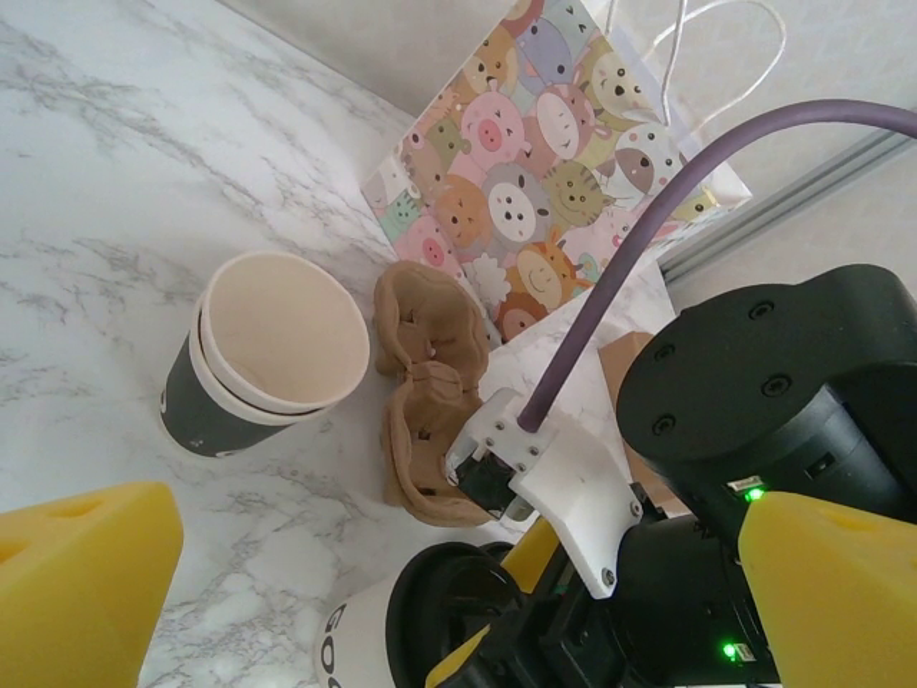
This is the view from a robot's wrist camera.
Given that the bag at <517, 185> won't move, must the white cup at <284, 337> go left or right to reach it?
Right
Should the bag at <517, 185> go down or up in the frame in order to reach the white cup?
Down
